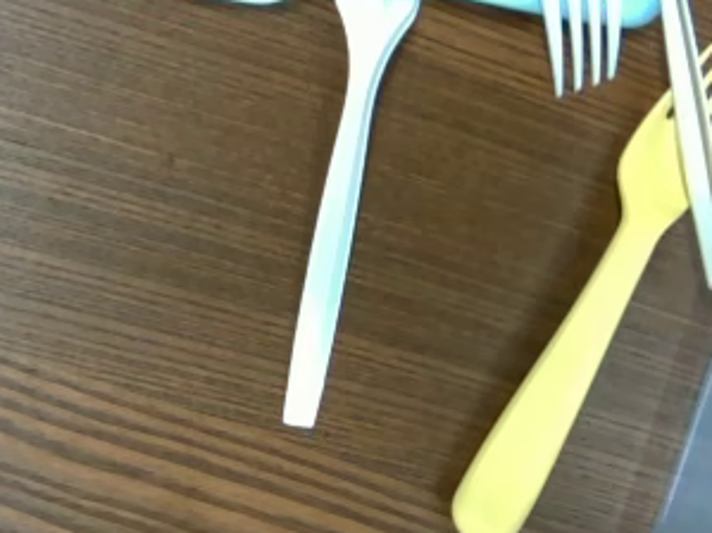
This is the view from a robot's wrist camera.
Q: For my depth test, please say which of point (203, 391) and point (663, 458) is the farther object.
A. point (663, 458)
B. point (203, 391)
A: A
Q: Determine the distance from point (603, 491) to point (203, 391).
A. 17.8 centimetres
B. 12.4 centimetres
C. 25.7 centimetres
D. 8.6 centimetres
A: B
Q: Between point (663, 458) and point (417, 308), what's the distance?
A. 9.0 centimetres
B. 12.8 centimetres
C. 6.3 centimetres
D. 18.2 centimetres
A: A
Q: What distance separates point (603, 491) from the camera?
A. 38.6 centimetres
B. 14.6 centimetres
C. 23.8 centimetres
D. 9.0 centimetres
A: C
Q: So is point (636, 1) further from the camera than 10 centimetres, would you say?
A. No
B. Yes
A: B
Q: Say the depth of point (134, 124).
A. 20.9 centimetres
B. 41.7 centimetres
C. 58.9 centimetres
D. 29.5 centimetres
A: A
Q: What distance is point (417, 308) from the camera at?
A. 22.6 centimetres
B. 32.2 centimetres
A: A
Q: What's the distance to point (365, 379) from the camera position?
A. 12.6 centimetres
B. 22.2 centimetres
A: B
